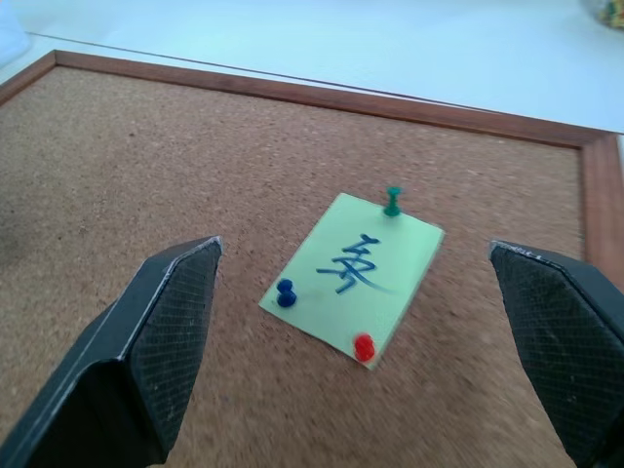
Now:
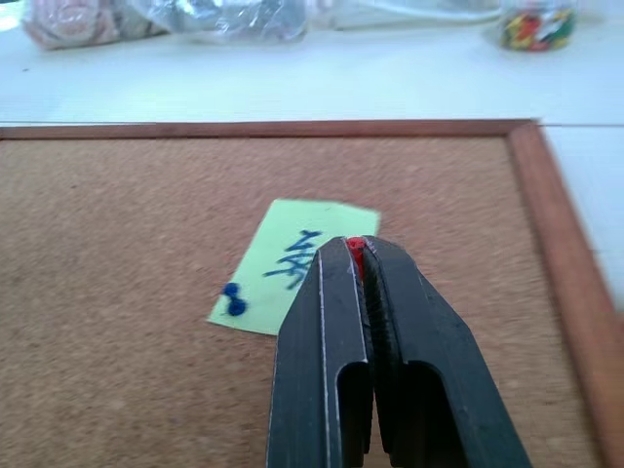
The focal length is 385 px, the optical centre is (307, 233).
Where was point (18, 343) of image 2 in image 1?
[87, 297]
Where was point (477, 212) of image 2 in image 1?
[531, 235]
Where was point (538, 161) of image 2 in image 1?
[607, 189]
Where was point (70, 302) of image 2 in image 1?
[132, 264]
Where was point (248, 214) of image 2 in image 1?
[302, 198]
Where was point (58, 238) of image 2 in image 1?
[119, 192]
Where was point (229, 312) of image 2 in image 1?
[279, 302]
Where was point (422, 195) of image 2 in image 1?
[478, 206]
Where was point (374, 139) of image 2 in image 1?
[438, 129]
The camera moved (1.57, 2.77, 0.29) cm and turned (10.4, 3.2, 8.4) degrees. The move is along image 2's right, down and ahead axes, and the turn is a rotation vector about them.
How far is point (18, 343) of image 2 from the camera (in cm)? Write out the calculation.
Same point in image 1: (87, 297)
Lens distortion: small
With the camera's turn undone = (87, 297) rotated by (-10.4, -3.2, -8.4) degrees = (62, 412)
Shift in y = 412 - 343 = 69 px
Pixels from centre = 412 - 233 = 179 px
Depth = (focal length · move down - pixels from centre · move ahead) / shift = (385 · 2.77 - 179 · 0.29) / 69 = (1066.45 - 51.91) / 69 = 1014.54 / 69 = 14.7 cm
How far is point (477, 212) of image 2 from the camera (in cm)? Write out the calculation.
Same point in image 1: (531, 235)
Lens distortion: small
With the camera's turn undone = (531, 235) rotated by (-10.4, -3.2, -8.4) degrees = (508, 273)
Shift in y = 273 - 212 = 61 px
Pixels from centre = 273 - 233 = 40 px
Depth = (focal length · move down - pixels from centre · move ahead) / shift = (385 · 2.77 - 40 · 0.29) / 61 = (1066.45 - 11.6) / 61 = 1054.85 / 61 = 17.3 cm
